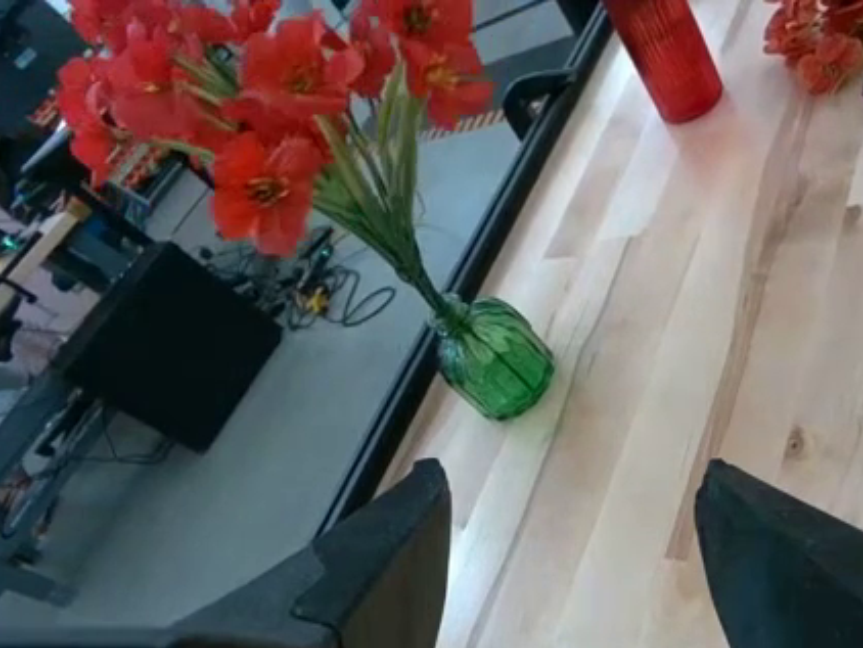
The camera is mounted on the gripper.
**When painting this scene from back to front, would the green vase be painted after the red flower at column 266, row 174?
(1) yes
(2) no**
(2)

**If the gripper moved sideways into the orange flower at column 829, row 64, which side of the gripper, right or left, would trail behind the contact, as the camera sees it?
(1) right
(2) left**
(2)

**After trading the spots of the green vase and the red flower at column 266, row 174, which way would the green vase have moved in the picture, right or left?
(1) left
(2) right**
(1)

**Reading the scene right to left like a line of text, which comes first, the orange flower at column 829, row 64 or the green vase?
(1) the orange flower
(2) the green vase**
(1)

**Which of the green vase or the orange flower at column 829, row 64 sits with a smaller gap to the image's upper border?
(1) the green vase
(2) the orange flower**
(2)

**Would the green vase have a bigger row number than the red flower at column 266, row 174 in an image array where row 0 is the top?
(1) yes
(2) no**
(1)

